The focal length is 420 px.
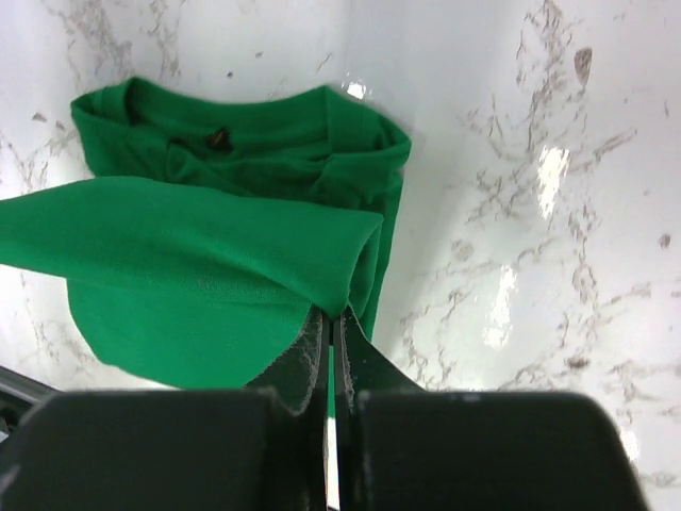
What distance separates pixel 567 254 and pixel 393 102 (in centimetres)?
12.3

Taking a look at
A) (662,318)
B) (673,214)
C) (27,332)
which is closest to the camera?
(673,214)

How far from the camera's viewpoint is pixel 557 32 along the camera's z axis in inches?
7.24

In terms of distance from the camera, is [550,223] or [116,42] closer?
[550,223]

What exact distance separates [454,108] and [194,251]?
0.145 metres

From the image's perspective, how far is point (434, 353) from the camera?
0.275 meters

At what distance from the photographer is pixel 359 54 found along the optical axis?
216 millimetres

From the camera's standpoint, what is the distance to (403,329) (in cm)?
27.5

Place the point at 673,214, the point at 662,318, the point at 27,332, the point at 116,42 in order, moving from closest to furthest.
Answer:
the point at 673,214
the point at 662,318
the point at 116,42
the point at 27,332

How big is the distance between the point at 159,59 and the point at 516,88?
0.687 ft

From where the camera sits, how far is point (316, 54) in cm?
22.3

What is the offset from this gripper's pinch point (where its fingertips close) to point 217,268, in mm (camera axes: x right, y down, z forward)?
(-46, -16, 16)

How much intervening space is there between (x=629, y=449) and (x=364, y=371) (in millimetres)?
260

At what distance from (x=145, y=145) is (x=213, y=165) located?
4.7 centimetres

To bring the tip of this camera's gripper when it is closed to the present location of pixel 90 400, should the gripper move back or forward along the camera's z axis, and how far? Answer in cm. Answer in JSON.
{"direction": "back", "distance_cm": 11.5}

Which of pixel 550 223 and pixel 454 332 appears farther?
pixel 454 332

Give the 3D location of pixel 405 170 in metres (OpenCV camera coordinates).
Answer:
(0.038, -0.048, 0.232)

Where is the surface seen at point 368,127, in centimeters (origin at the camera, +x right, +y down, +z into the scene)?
(1.6, -6.8, 21.9)

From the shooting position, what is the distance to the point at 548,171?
0.682 feet

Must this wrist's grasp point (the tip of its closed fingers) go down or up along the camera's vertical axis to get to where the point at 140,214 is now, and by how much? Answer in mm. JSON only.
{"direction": "up", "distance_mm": 39}

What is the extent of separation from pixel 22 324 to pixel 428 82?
469 mm

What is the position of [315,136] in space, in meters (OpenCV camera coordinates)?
(-0.013, -0.068, 0.236)

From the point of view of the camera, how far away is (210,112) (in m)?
0.256

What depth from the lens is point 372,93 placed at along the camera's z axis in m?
0.221

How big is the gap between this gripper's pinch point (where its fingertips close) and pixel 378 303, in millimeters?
128

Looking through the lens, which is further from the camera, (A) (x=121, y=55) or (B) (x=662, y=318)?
(A) (x=121, y=55)

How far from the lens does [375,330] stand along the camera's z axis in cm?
28.3
